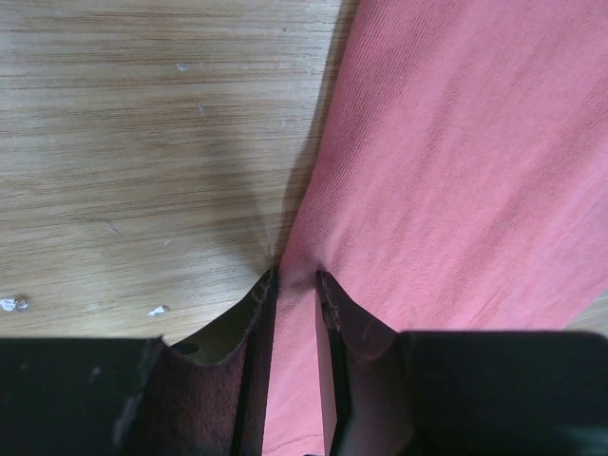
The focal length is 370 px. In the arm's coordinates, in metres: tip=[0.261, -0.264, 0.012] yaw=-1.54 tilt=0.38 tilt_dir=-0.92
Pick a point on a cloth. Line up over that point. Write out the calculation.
Cloth: pixel (454, 208)
Where the gripper would land: (296, 275)
Gap right in the image ≈ 0.068 m
Gap up in the image ≈ 0.019 m
Image right, in the arm's axes = (cos(yaw), sin(yaw)) = (cos(-1.54), sin(-1.54)) = (0.031, -1.000)
Image up, in the arm's axes = (-sin(yaw), cos(yaw)) = (1.000, 0.031)
Move = gap right × image right + gap up × image up = 0.068 × (0.031, -1.000) + 0.019 × (1.000, 0.031) = (0.021, -0.067) m
New position = tip + move = (0.261, -0.264) + (0.021, -0.067) = (0.282, -0.331) m
Distance to move = √(0.021² + (-0.067)²) = 0.070 m
Lined up before the move (within 0.02 m)? 0.070 ≥ 0.02, so no
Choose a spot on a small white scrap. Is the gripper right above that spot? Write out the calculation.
Small white scrap: pixel (161, 309)
Where the gripper would land: (296, 275)
Gap right in the image ≈ -0.053 m
Gap up in the image ≈ -0.006 m
Image right, in the arm's axes = (cos(yaw), sin(yaw)) = (cos(-1.54), sin(-1.54)) = (0.031, -1.000)
Image up, in the arm's axes = (-sin(yaw), cos(yaw)) = (1.000, 0.031)
Move = gap right × image right + gap up × image up = -0.053 × (0.031, -1.000) + (-0.006) × (1.000, 0.031) = (-0.008, 0.053) m
New position = tip + move = (0.261, -0.264) + (-0.008, 0.053) = (0.253, -0.211) m
Distance to move = √((-0.008)² + 0.053²) = 0.054 m
Lined up (within 0.02 m)? 0.054 ≥ 0.02, so no
